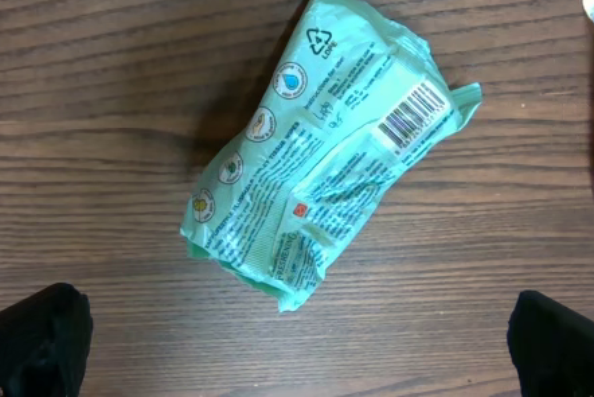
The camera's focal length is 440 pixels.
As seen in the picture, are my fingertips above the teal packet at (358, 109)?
No.
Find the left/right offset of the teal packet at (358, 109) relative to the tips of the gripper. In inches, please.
About 0.9 inches right, I think.
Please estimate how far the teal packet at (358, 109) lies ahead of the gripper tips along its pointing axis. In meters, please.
It's 0.082 meters.
